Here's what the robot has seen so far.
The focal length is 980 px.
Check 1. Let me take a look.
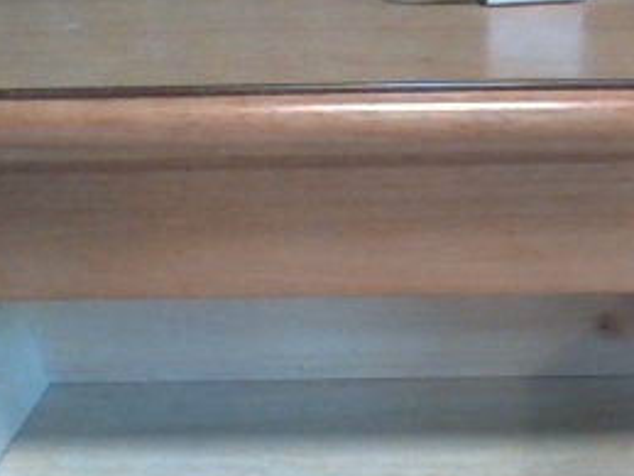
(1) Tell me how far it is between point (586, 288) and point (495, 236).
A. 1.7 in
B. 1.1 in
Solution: A. 1.7 in
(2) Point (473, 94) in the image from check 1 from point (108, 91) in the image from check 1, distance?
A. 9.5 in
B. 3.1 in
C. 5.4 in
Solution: C. 5.4 in
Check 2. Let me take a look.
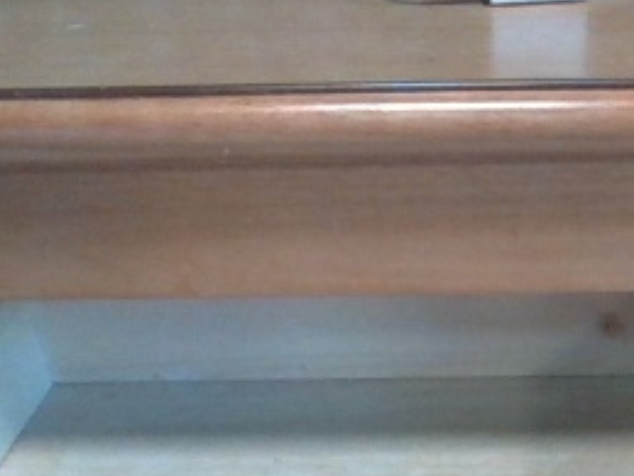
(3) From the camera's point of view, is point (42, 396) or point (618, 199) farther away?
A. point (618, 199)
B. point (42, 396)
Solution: B. point (42, 396)
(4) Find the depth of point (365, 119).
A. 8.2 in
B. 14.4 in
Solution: B. 14.4 in
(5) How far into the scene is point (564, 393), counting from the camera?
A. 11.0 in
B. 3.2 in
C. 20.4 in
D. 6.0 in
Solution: C. 20.4 in
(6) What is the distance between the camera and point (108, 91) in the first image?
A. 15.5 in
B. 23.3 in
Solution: A. 15.5 in
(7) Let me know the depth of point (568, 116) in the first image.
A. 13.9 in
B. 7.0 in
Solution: A. 13.9 in
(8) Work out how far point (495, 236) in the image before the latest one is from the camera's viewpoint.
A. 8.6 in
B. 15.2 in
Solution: B. 15.2 in
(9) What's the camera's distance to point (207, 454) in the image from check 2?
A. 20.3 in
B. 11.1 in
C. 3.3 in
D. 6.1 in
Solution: A. 20.3 in
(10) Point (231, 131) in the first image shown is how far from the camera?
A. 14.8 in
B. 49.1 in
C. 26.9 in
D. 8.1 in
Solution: A. 14.8 in
